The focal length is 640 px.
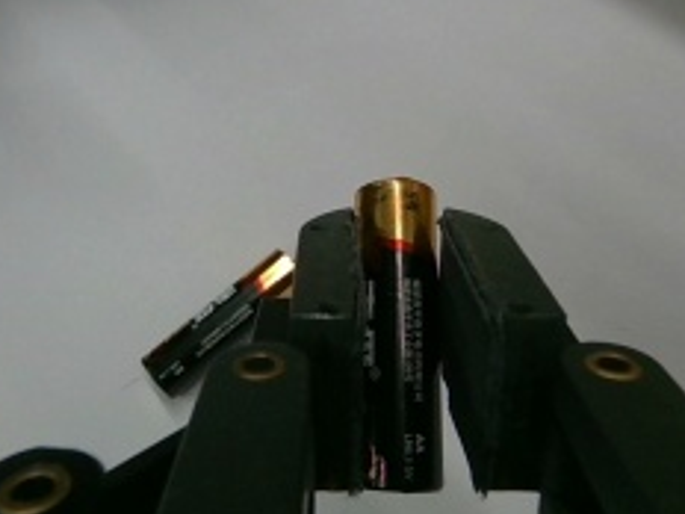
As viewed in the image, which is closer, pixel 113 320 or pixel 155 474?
pixel 155 474

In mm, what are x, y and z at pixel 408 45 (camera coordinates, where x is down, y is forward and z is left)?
(-77, 230, -24)

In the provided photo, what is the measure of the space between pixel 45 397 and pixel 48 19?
0.548 ft

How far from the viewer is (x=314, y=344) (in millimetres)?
74

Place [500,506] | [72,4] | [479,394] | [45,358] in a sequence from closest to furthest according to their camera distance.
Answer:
1. [479,394]
2. [500,506]
3. [45,358]
4. [72,4]

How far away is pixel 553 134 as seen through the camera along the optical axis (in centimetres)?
20.3

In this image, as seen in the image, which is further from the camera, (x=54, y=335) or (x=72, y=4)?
(x=72, y=4)

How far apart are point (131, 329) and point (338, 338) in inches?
5.13

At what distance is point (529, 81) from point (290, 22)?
9.4 centimetres

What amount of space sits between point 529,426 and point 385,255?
0.029 meters

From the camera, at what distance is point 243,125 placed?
0.221 metres

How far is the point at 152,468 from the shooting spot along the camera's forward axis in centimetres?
6.6

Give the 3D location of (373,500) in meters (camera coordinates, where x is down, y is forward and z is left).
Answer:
(0.059, 0.158, -0.008)

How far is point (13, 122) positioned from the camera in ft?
0.777

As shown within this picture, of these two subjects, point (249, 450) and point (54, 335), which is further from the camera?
point (54, 335)

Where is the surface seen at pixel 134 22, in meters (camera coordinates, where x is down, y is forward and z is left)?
(-0.096, 0.257, 0.085)

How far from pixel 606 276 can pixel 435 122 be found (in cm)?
7.4

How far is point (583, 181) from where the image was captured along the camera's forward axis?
19.3cm

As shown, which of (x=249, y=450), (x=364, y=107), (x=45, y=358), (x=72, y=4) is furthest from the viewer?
(x=72, y=4)

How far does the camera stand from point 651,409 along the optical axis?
63 mm

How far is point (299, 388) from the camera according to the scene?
0.215ft

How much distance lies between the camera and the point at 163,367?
168 mm

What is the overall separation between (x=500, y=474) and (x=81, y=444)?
0.133 meters
